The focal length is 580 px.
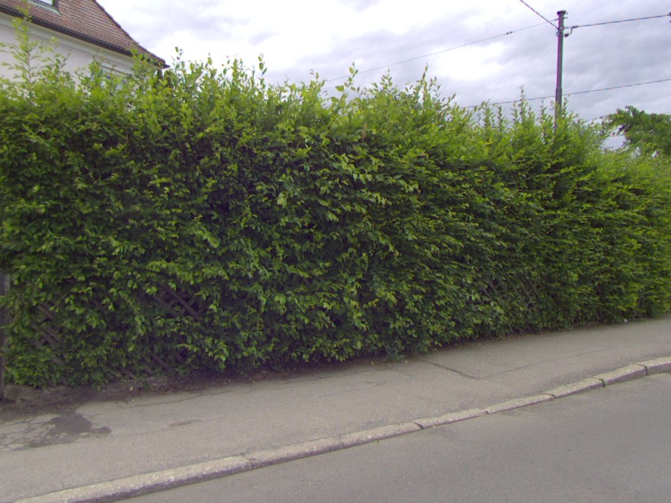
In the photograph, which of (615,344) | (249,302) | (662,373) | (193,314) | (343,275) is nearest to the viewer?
(193,314)

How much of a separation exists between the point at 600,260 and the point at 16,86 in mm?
8837

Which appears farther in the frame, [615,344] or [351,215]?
[615,344]

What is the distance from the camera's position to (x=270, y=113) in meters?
6.40

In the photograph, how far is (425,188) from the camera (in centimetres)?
772

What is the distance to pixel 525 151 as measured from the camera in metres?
8.67

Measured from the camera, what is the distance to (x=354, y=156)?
702cm

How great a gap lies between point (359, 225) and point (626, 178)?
5.78 m

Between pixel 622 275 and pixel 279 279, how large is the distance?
276 inches

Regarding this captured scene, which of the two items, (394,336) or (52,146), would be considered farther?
(394,336)

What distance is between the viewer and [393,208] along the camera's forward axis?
7282mm

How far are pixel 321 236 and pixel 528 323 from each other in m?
4.25

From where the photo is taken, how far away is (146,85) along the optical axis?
5.34 metres

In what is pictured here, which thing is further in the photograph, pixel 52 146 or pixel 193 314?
pixel 193 314

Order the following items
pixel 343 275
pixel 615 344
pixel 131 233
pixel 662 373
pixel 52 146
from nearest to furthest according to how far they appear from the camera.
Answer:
pixel 52 146 < pixel 131 233 < pixel 343 275 < pixel 662 373 < pixel 615 344

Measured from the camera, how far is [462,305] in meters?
8.31

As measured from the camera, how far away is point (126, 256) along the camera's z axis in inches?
210

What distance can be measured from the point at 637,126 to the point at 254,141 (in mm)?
18821

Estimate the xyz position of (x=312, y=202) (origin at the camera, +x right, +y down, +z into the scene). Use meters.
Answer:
(-0.28, -0.54, 6.65)

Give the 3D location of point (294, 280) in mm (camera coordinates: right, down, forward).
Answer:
(-479, 315, 6574)

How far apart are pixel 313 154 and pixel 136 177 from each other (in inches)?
82.8

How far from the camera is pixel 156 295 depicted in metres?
5.53

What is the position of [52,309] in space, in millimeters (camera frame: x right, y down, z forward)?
(-2542, 508, 4925)
